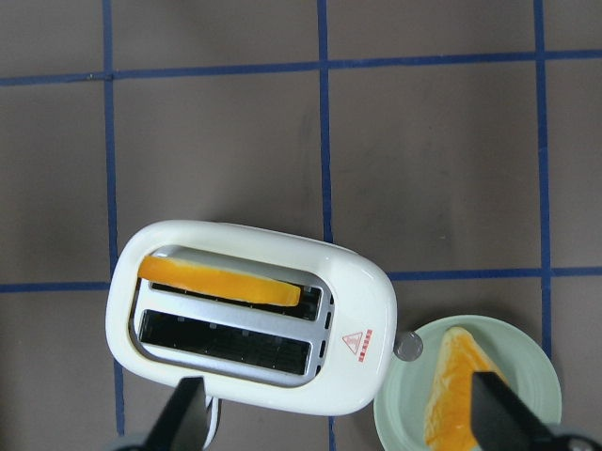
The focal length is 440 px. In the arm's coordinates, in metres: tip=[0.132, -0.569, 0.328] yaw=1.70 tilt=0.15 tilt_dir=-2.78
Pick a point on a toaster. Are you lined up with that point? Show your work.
Toaster: at (314, 356)
Spot straight below the gripper: (327, 308)
Error right in the picture ≈ -0.011 m
Error up in the picture ≈ -0.036 m
Picture right, in the arm's axes = (cos(yaw), sin(yaw)) = (cos(1.70), sin(1.70)) = (-0.129, 0.992)
Picture up, in the arm's axes = (-sin(yaw), cos(yaw)) = (-0.992, -0.129)
Move = error right × picture right + error up × picture up = -0.011 × (-0.129, 0.992) + (-0.036) × (-0.992, -0.129) = (0.037, -0.006) m
Goal = tip + move = (0.132, -0.569) + (0.037, -0.006) = (0.169, -0.575) m
Length of the move = √(0.037² + (-0.006)²) = 0.037 m
Lined up (within 0.02 m)? 0.037 ≥ 0.02, so no
